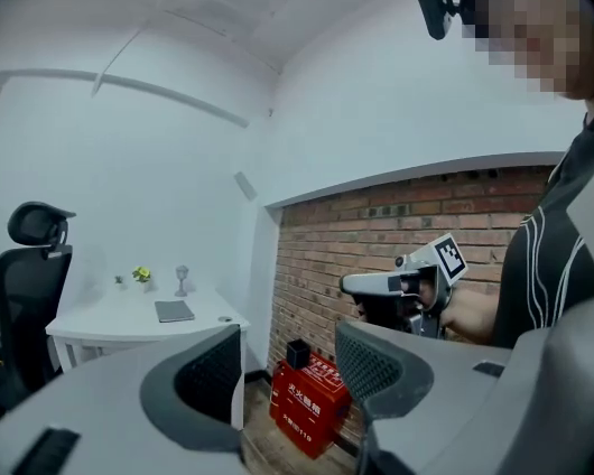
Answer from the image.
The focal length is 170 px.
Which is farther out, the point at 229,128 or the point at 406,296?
point at 229,128
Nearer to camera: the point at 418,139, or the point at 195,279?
point at 418,139
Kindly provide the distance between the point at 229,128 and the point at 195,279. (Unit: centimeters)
120.0
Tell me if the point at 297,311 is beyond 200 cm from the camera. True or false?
False
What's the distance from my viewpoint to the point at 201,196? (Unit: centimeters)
106.1
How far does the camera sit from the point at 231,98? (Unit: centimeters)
112.9
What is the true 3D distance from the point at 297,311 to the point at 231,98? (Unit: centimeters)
173.9
